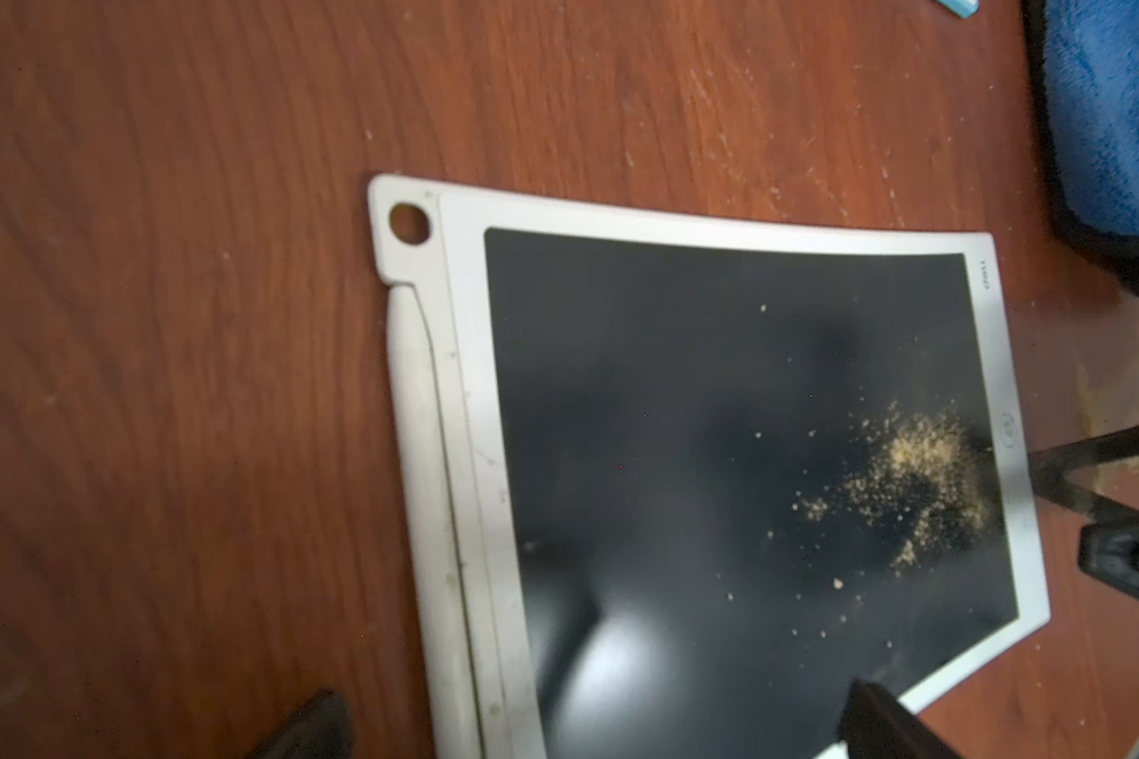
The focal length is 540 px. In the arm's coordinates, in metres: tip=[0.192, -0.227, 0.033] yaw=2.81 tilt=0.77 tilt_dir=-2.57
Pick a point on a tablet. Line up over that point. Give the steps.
Tablet: pixel (718, 486)
Going straight down, the gripper lands at: (549, 666)
Gap right in the picture: about 0.049 m
Gap up in the picture: about 0.034 m
Picture right, in the arm's axes = (cos(yaw), sin(yaw)) = (cos(2.81), sin(2.81)) = (-0.946, 0.326)
Picture up, in the arm's axes = (-sin(yaw), cos(yaw)) = (-0.326, -0.946)
Move = gap right * picture right + gap up * picture up = 0.049 * (-0.946, 0.326) + 0.034 * (-0.326, -0.946) = (-0.057, -0.016) m
Goal = tip + move = (0.192, -0.227) + (-0.057, -0.016) = (0.135, -0.243) m
Distance to move = sqrt((-0.057)^2 + (-0.016)^2) = 0.059 m
Lined up before moving (within 0.02 m)? 0.059 >= 0.02, so no
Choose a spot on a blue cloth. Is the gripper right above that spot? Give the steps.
Blue cloth: pixel (1125, 94)
Going straight down, the gripper lands at: (549, 666)
Gap right in the picture: about 0.314 m
Gap up in the picture: about 0.213 m
Picture right, in the arm's axes = (cos(yaw), sin(yaw)) = (cos(2.81), sin(2.81)) = (-0.946, 0.326)
Picture up, in the arm's axes = (-sin(yaw), cos(yaw)) = (-0.326, -0.946)
Move = gap right * picture right + gap up * picture up = 0.314 * (-0.946, 0.326) + 0.213 * (-0.326, -0.946) = (-0.366, -0.099) m
Goal = tip + move = (0.192, -0.227) + (-0.366, -0.099) = (-0.174, -0.326) m
Distance to move = sqrt((-0.366)^2 + (-0.099)^2) = 0.379 m
Lined up (within 0.02 m)? 0.379 >= 0.02, so no
